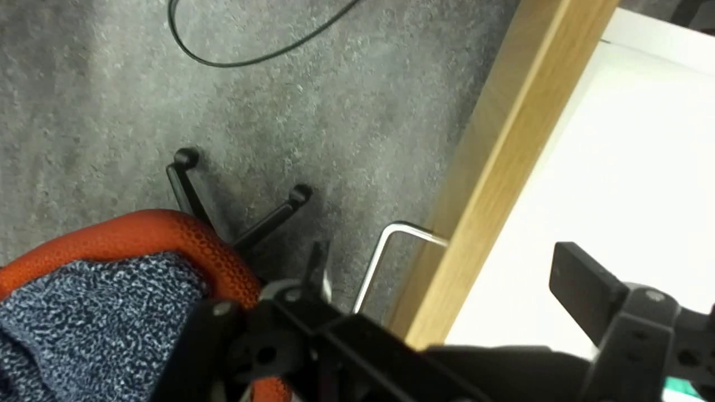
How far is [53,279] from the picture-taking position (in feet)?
2.30

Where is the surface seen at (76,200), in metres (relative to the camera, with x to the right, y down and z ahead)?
(-0.920, -0.003, 1.338)

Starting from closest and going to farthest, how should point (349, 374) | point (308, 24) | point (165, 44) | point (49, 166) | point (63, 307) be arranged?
1. point (349, 374)
2. point (63, 307)
3. point (308, 24)
4. point (165, 44)
5. point (49, 166)

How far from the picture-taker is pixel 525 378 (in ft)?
0.29

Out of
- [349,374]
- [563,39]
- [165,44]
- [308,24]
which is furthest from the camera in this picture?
[165,44]

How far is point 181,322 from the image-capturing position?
2.219 ft

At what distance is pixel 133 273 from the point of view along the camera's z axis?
674 millimetres

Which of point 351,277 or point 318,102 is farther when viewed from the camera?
point 351,277

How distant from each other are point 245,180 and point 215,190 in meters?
0.11

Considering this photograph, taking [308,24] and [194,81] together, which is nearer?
[308,24]

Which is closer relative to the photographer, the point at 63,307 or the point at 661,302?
the point at 661,302

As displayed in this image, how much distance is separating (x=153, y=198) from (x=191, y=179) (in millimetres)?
162

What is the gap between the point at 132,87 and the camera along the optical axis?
1151 millimetres

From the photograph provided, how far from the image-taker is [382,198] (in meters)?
1.07

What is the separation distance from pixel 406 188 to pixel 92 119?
953mm

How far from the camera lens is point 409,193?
3.437 feet

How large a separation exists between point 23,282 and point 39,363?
0.15 meters

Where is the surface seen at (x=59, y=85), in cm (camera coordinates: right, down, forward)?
(-88.1, -34.3, 120.8)

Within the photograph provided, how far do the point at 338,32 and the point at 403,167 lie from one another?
358 millimetres

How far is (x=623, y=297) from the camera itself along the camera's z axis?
11.9 cm

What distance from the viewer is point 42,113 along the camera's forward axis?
1257mm

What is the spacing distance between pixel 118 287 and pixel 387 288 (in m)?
0.68

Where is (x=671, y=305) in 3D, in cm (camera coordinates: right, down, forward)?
(8.4, 2.8, 11.0)
